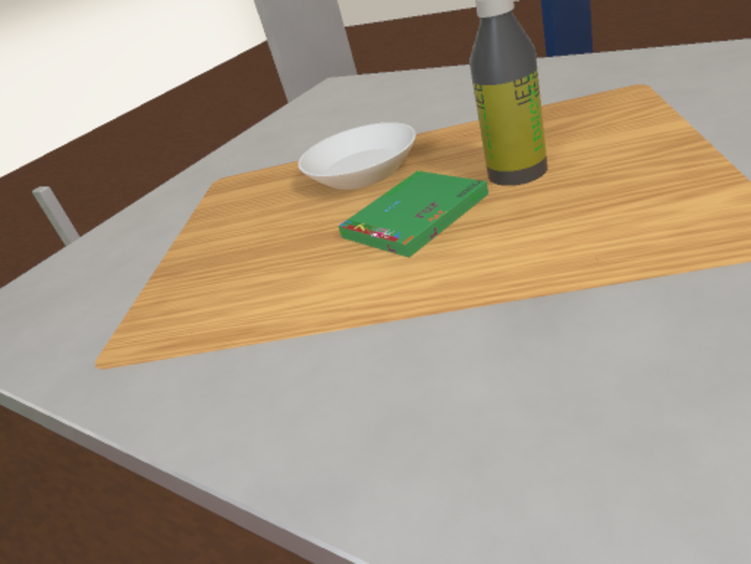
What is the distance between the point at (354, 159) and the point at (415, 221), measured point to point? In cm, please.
20.5 cm
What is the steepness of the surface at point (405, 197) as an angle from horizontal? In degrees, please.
0°
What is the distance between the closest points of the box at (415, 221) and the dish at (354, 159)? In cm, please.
2.6 cm
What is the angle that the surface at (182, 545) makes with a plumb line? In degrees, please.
90°
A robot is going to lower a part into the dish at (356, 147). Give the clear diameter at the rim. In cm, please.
12.7 cm
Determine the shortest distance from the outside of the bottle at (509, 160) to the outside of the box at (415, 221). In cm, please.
1.9 cm
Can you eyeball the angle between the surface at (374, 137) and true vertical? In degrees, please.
41°
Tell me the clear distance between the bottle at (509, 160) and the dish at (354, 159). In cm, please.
8.4 cm
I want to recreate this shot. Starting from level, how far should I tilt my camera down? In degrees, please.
32°
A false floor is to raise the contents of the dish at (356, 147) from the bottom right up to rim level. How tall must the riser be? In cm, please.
2.3 cm
